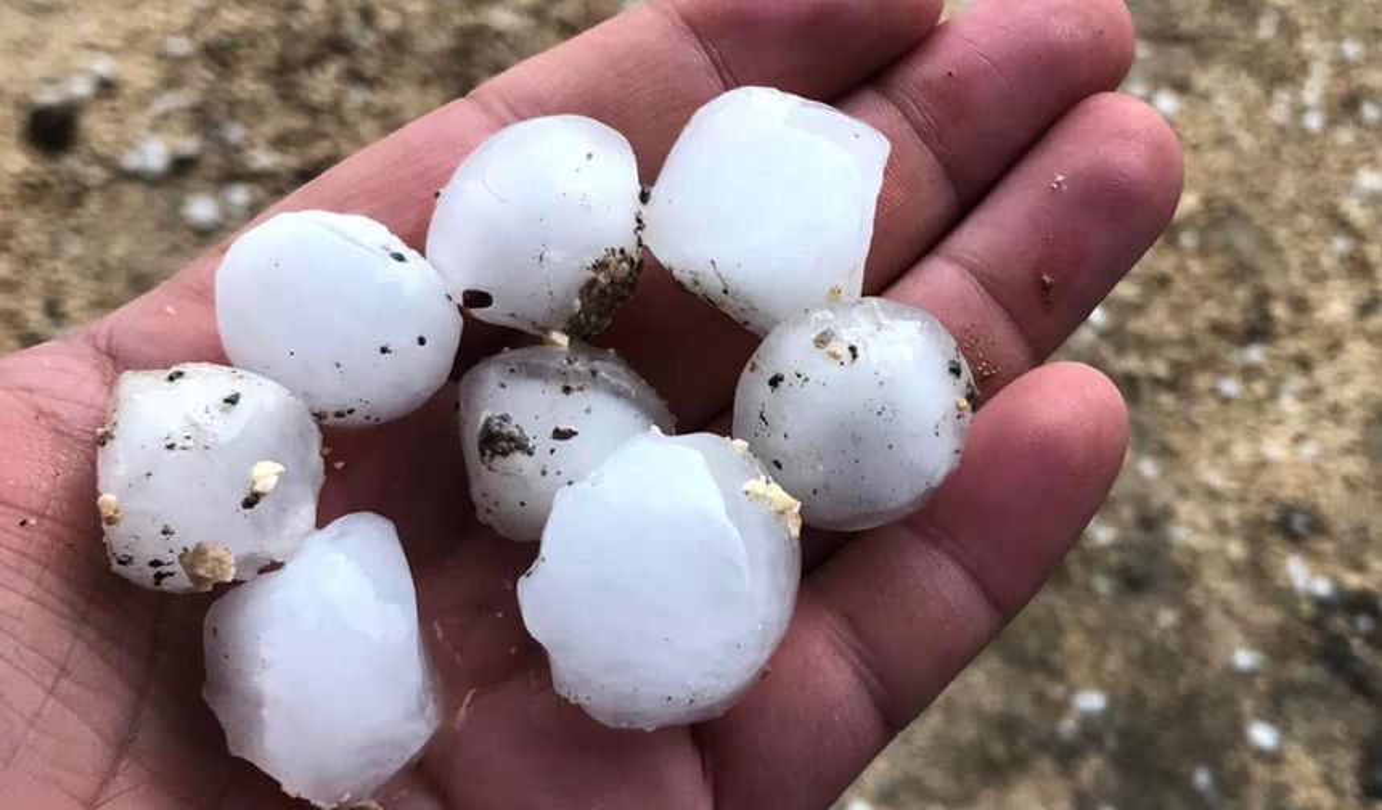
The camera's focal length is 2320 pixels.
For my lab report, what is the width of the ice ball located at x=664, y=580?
2.9 cm
